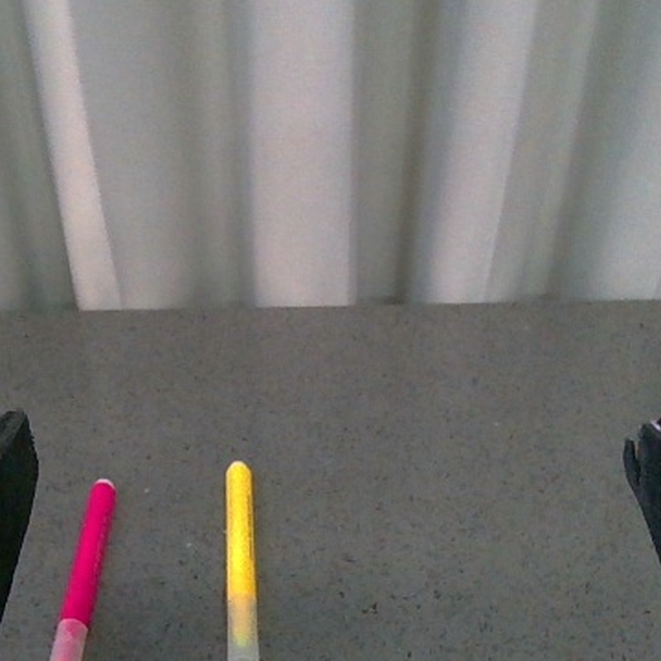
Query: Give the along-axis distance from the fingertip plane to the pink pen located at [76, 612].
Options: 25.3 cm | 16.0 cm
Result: 16.0 cm
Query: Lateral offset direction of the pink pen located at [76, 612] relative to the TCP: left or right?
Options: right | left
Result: left
